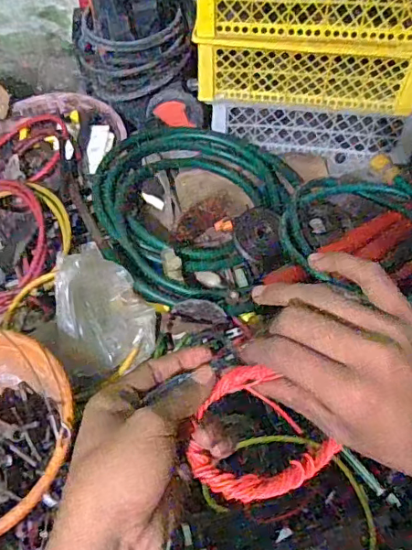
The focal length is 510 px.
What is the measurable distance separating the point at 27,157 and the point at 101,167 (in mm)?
207

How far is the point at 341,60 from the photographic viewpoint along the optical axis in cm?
88.2

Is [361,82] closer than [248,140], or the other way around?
[361,82]

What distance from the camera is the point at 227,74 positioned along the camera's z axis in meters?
0.93

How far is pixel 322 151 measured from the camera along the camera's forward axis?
1057 mm

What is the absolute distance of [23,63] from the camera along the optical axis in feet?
4.12

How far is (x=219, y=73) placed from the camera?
931 mm

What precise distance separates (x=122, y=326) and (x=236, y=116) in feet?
1.67

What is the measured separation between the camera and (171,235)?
0.95 metres

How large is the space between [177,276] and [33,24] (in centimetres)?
77.8

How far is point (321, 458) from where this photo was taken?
31.5 centimetres

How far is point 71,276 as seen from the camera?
711mm

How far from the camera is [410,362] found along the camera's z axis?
0.27m

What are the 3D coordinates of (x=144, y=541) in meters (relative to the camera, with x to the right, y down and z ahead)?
(-0.032, 0.138, 0.264)

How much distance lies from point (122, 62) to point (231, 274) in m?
0.45

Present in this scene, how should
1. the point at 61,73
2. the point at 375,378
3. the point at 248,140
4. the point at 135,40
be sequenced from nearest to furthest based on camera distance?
the point at 375,378 → the point at 135,40 → the point at 248,140 → the point at 61,73

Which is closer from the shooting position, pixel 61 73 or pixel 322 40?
pixel 322 40

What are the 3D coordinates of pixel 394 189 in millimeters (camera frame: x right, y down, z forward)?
(348, -157, 940)

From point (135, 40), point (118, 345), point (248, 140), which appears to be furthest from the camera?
point (248, 140)

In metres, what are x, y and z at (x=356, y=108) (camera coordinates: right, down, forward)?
(0.286, -0.315, 0.962)

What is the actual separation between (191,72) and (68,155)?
0.29m

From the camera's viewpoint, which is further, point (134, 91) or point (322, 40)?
point (134, 91)

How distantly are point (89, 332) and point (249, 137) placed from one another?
56.0 centimetres
